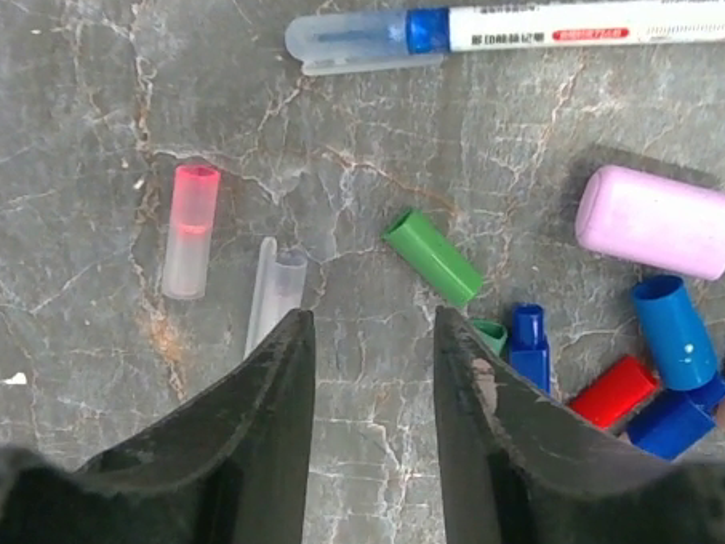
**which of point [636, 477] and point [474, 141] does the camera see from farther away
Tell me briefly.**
Point [474, 141] lies farther out.

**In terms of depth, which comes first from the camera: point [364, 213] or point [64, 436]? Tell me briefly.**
Point [364, 213].

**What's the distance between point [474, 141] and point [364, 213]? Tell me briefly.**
approx 0.038 m

